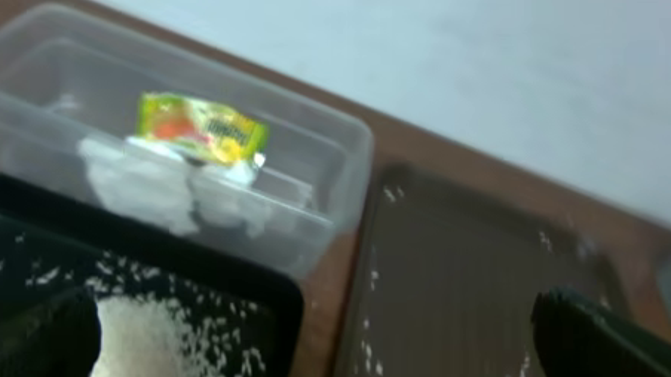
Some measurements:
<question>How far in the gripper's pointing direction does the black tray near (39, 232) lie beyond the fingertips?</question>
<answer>23.6 cm</answer>
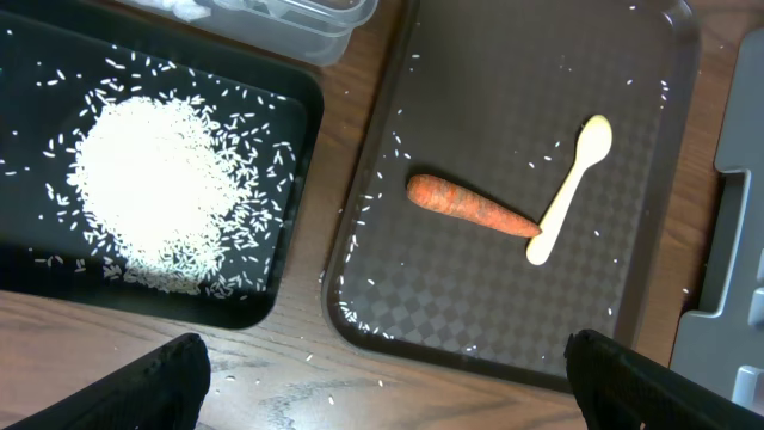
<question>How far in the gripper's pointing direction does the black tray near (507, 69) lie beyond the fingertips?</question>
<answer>30.5 cm</answer>
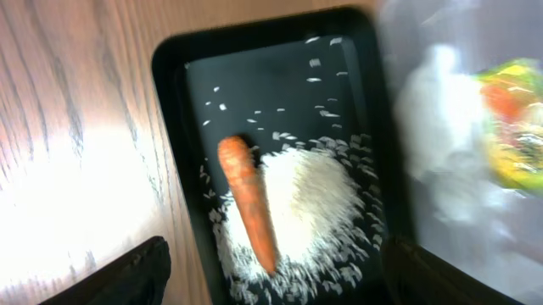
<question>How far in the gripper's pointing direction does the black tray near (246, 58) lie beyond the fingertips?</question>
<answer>19.4 cm</answer>
